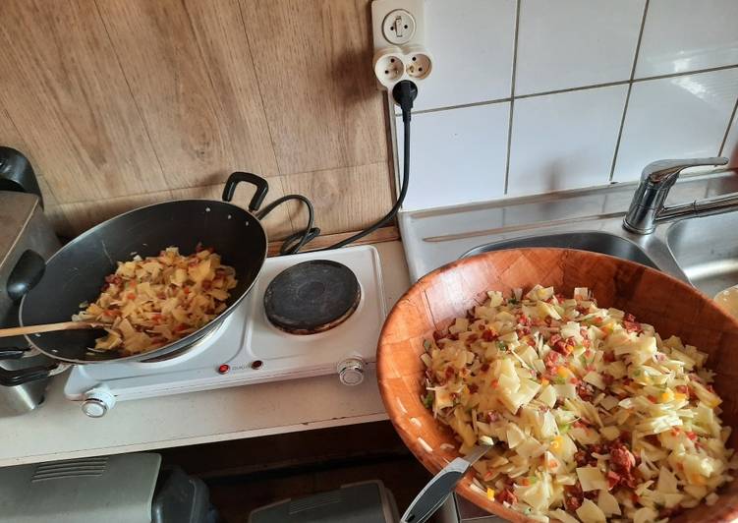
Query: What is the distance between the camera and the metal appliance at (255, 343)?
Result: ~0.899 m
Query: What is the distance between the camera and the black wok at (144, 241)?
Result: ~1.019 m
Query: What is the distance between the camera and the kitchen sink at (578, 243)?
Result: ~1.004 m
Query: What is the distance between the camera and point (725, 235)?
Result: ~1.014 m
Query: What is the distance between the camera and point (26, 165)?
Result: ~0.975 m
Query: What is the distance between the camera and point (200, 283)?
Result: ~0.965 m
